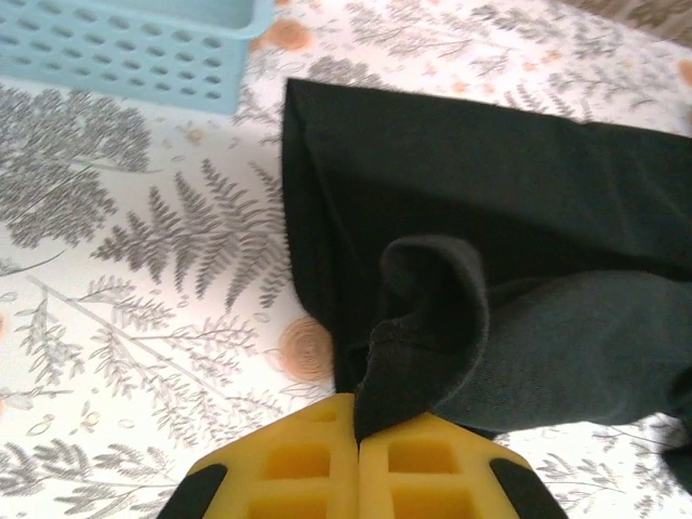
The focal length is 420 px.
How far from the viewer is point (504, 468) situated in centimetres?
6.1

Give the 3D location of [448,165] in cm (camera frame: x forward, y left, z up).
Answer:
(33.0, -7.7, 7.4)

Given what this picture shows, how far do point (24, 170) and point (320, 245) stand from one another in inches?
7.05

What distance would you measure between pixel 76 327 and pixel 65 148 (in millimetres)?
110

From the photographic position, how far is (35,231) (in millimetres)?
234

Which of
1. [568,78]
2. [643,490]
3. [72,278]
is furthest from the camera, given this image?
[568,78]

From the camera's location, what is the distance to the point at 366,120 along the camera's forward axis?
0.319m

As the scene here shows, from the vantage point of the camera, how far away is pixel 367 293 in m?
0.276

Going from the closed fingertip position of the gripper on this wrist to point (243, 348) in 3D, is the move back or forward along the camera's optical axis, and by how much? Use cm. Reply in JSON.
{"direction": "forward", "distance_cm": 15.5}

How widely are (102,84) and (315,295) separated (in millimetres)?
185

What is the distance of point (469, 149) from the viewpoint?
0.341 m

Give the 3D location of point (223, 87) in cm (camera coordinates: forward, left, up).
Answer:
(25.6, 7.7, 10.6)

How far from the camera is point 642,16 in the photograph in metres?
0.480

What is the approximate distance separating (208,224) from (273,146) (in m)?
0.073

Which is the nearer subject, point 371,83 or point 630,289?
point 630,289

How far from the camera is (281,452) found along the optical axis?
7.1cm

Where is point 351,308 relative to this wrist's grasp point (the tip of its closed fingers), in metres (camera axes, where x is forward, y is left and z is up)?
(0.178, 0.000, 0.003)

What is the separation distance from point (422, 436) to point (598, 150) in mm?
404

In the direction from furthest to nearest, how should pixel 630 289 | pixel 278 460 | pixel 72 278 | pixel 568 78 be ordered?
pixel 568 78
pixel 630 289
pixel 72 278
pixel 278 460

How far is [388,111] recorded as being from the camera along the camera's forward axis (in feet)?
1.075

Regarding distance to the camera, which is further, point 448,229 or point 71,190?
point 448,229

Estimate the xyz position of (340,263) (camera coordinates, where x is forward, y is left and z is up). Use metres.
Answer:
(0.280, 0.006, -0.002)

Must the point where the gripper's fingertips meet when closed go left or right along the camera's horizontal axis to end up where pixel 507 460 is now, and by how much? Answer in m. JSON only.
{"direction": "right", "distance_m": 0.022}

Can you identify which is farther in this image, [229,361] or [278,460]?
[229,361]

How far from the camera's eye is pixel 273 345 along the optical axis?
0.834ft

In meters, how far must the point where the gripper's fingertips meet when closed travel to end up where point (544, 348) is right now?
0.169

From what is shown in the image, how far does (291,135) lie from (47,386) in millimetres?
208
